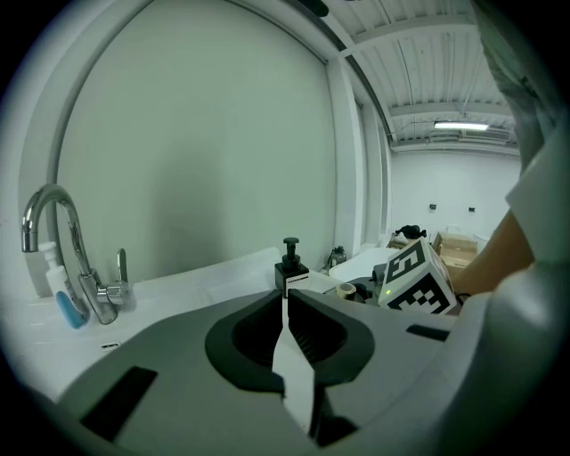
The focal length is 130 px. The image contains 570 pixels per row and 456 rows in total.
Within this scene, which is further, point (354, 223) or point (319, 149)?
point (354, 223)

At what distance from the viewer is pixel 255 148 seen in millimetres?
534

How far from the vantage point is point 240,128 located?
47.0 cm

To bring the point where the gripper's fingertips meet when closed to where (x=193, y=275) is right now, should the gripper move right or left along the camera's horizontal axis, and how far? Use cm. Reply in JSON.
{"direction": "left", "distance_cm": 25.0}

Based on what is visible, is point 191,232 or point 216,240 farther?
point 216,240

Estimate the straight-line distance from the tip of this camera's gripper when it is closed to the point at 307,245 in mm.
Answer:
781

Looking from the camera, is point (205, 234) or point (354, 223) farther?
point (354, 223)

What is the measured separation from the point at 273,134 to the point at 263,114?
0.109 metres

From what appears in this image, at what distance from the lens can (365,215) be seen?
1.712m

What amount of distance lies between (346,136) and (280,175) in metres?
0.764

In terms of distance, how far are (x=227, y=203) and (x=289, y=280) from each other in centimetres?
36.7

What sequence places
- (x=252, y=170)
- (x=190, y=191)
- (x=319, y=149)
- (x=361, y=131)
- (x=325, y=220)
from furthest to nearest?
(x=361, y=131)
(x=325, y=220)
(x=319, y=149)
(x=252, y=170)
(x=190, y=191)

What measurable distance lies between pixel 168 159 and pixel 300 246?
76.6 cm

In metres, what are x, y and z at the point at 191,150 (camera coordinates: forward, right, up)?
(0.367, -0.316, 0.259)

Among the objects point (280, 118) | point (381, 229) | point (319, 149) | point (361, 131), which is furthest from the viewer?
point (381, 229)

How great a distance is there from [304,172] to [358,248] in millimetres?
862

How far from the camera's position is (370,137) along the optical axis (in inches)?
59.67

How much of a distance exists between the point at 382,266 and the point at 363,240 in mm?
1915

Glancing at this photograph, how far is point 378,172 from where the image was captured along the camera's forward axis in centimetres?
156.9

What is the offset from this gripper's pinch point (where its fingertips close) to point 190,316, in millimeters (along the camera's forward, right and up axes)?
(-50, -63, 1)

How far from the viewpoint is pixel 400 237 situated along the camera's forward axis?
134.2cm

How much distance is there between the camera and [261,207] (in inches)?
23.53

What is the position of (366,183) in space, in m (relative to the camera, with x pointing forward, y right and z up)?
(1.631, 1.110, 0.590)

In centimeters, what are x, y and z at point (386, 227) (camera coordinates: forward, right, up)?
(223.9, 194.2, -1.0)

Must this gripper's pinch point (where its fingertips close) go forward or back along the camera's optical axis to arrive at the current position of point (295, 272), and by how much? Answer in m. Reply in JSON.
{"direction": "forward", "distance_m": 0.198}

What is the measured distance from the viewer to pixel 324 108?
86.0cm

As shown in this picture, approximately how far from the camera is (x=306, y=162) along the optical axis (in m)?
0.778
